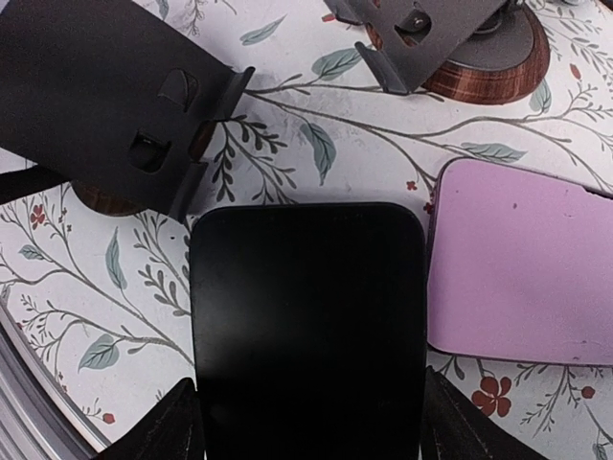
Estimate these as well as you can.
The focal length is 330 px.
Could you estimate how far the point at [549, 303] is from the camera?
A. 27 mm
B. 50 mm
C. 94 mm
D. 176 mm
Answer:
C
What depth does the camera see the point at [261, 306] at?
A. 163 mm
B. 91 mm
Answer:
B
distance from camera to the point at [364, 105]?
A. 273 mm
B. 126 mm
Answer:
B
